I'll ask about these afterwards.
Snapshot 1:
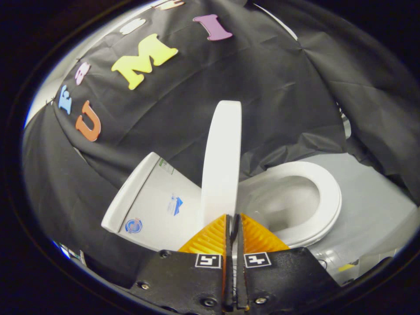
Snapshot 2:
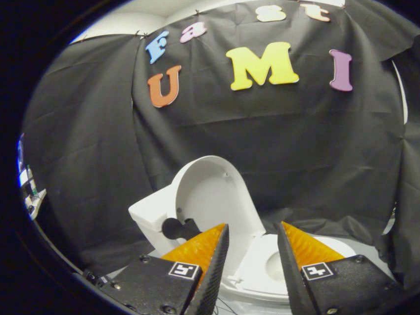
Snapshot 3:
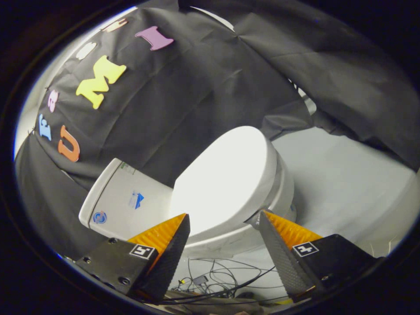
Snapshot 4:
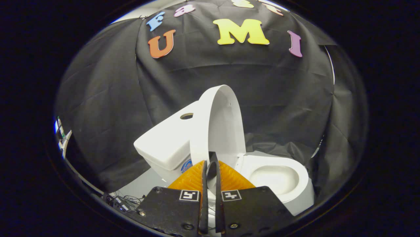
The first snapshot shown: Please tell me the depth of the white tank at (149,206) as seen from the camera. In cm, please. The distance between the lens and the white tank at (149,206) is 37.8 cm.
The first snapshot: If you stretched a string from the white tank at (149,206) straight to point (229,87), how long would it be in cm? Point (229,87) lies at a distance from the white tank at (149,206) of about 84.0 cm.
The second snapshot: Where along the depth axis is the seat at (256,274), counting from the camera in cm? The camera depth at the seat at (256,274) is 35.7 cm.
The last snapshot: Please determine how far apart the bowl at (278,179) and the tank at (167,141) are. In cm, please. The segment joining the bowl at (278,179) and the tank at (167,141) has a length of 59.8 cm.
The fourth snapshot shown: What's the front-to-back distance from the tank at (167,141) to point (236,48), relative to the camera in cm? Subtracting the depth of the tank at (167,141) from that of point (236,48) gives 41.8 cm.
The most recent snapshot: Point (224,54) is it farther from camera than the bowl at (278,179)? yes
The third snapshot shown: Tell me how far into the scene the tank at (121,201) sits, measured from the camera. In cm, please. The z-distance from the camera to the tank at (121,201) is 42.5 cm.
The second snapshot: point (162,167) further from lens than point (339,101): yes
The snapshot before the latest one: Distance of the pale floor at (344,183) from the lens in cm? From the lens, the pale floor at (344,183) is about 40.1 cm away.
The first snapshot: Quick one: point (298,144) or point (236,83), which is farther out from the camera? Comparing point (236,83) with point (298,144), the object at greater depth is point (298,144).
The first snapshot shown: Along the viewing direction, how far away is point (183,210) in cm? Measured from the camera, point (183,210) is 47.3 cm away.
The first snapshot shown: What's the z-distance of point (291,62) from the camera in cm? From where the picture was taken, point (291,62) is about 55.5 cm away.
